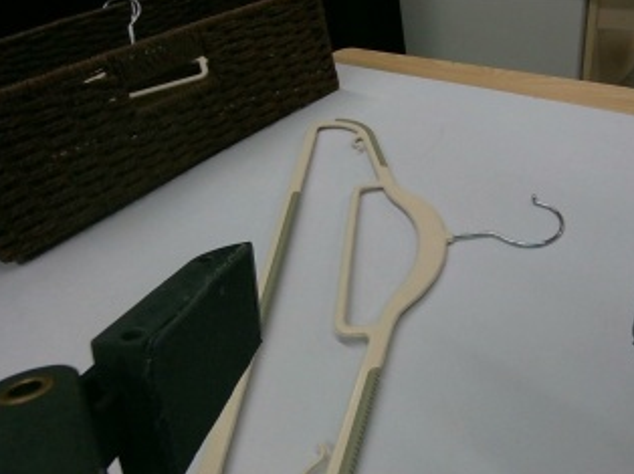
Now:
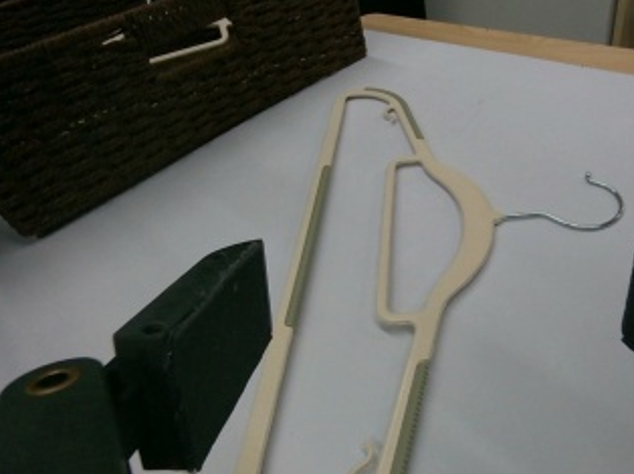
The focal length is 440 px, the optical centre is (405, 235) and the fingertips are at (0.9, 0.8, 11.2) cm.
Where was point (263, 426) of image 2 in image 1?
[225, 433]
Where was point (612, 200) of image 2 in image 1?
[555, 220]
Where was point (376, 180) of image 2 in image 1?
[341, 205]
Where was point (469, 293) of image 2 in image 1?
[420, 306]
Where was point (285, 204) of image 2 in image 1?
[256, 228]
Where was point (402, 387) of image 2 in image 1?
[354, 392]
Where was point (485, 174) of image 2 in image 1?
[442, 198]
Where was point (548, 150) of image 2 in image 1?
[500, 175]
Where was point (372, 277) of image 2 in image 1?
[333, 294]
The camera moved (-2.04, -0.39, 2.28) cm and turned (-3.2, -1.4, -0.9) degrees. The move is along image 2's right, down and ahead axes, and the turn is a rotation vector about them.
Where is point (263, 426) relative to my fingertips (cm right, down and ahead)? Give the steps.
In image 1: (225, 433)
Lens distortion: small
Without the rotation = (225, 433) rotated by (3.2, 1.4, 0.9) degrees = (239, 400)
Shift in y = 400 − 426 = -26 px
Pixels from centre = 400 − 235 = 165 px
Depth = (focal length × move down − pixels from centre × move ahead) / shift = (440 × (-0.39) − 165 × 2.28) / (-26) = (-171.6 − 376.2) / (-26) = -547.8 / (-26) = 21.1 cm
Right of the camera ≈ -6.9 cm
Down from the camera ≈ 9.3 cm
Offset = (right, down, depth) − fingertips = (-6.9, 9.3, 21.1) − (0.9, 0.8, 11.2) = (-7.8, 8.5, 9.9) cm
If I closed now, would that point be between the fingertips? no
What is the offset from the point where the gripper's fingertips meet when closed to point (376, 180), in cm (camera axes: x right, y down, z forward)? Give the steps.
In image 1: (341, 205)
Lens distortion: small
Without the rotation = (341, 205) rotated by (3.2, 1.4, 0.9) degrees = (352, 179)
Shift in x = 352 − 376 = -24 px
Pixels from centre = 352 − 405 = -53 px
Depth = (focal length × move right − pixels from centre × move ahead) / shift = (440 × (-2.04) − (-53) × 2.28) / (-24) = (-897.6 − (-120.84)) / (-24) = -776.76 / (-24) = 32.4 cm
Right of the camera = (x − centre x) × depth / focal length = (376 − 405) × 32.4 / 440 = -2.1 cm
Down from the camera = (y − centre y) × depth / focal length = (180 − 235) × 32.4 / 440 = -4.0 cm
Offset = (right, down, depth) − fingertips = (-2.1, -4.0, 32.4) − (0.9, 0.8, 11.2) = (-3.0, -4.8, 21.2) cm
If I closed now, would that point be between the fingertips? no
